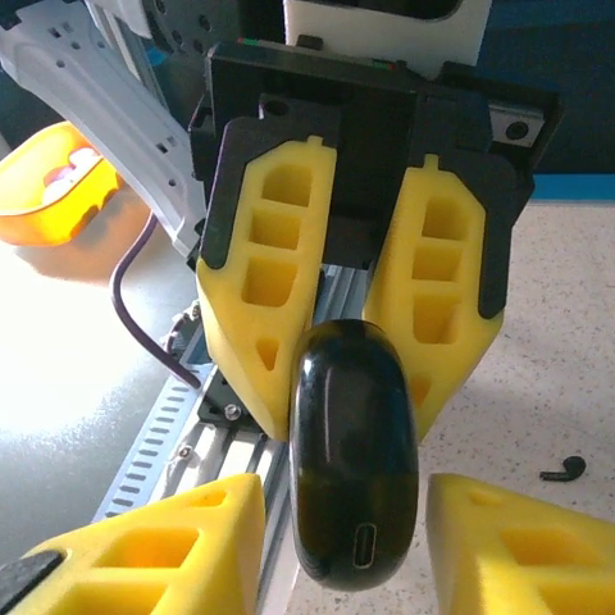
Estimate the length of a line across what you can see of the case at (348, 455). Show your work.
True span ≈ 2.0 cm
Edges: (290, 455), (417, 455)
Span in pixels = 417 - 290 = 127 px
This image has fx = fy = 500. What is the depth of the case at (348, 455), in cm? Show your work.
Distance = focal length · true span / span in pixels = 500 · 2.0 / 127 = 7.9 cm
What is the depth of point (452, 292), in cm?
10.8
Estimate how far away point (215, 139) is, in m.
0.140
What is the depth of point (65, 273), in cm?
62.6
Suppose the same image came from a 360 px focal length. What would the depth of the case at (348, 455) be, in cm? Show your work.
Distance = focal length · true span / span in pixels = 360 · 2.0 / 127 = 5.7 cm
